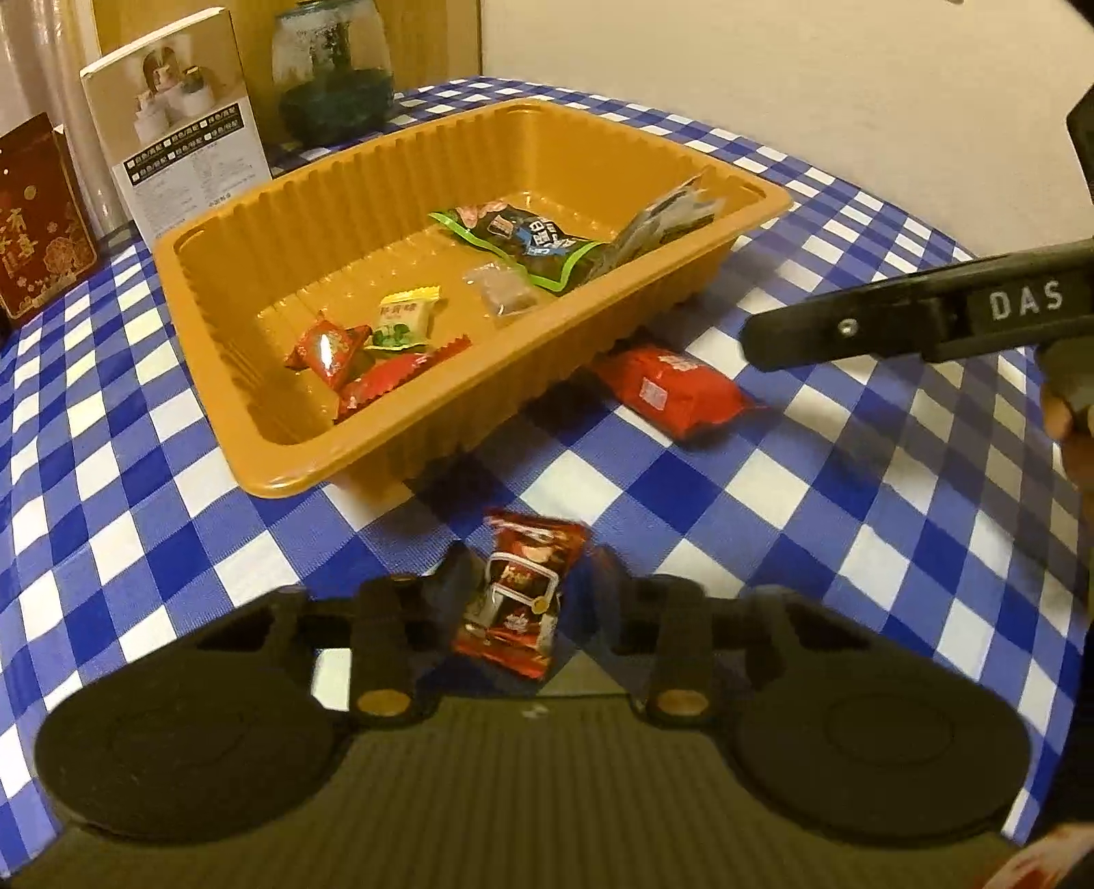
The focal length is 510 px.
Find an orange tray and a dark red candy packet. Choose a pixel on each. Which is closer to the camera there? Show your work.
Orange tray: at (336, 236), depth ≈ 27.0 cm
Dark red candy packet: at (677, 393), depth ≈ 18.2 cm
Compare the depths: 18.2 < 27.0
Answer: dark red candy packet
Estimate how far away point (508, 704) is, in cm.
6.1
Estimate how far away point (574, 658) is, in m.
0.145
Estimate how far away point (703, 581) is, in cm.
16.2
